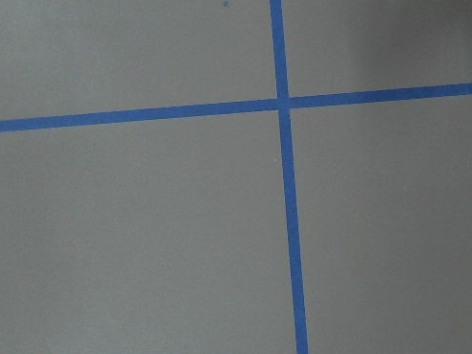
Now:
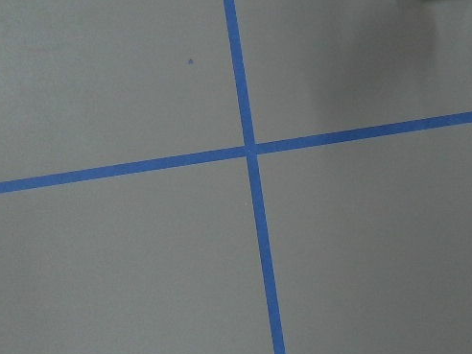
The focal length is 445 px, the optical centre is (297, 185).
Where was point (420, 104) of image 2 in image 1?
[467, 67]
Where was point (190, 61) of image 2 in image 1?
[225, 4]
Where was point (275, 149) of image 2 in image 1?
[310, 104]
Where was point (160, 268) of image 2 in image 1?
[182, 220]
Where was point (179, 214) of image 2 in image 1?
[205, 166]
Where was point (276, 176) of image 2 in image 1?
[309, 133]
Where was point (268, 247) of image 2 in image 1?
[294, 206]
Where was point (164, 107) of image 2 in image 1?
[195, 52]
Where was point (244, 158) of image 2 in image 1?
[275, 112]
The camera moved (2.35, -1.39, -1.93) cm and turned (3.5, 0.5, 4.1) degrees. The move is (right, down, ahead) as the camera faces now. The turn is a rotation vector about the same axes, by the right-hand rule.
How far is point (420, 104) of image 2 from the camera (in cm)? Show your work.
In image 1: (467, 67)
Lens distortion: small
With the camera's turn undone = (467, 67) rotated by (-3.5, -0.5, -4.1) degrees = (452, 85)
Parallax in x = 452 - 420 = 32 px
Pixels from centre = 452 - 297 = 155 px
Depth = (focal length * move right - pixels from centre * move ahead) / parallax = (445 * 2.35 - 155 * (-1.93)) / 32 = (1045.75 - (-299.15)) / 32 = 1344.9 / 32 = 42.0 cm
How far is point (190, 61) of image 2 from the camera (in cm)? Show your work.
In image 1: (225, 4)
Lens distortion: small
With the camera's turn undone = (225, 4) rotated by (-3.5, -0.5, -4.1) degrees = (211, 40)
Parallax in x = 211 - 190 = 21 px
Pixels from centre = 211 - 297 = -86 px
Depth = (focal length * move right - pixels from centre * move ahead) / parallax = (445 * 2.35 - (-86) * (-1.93)) / 21 = (1045.75 - 165.98) / 21 = 879.77 / 21 = 41.9 cm
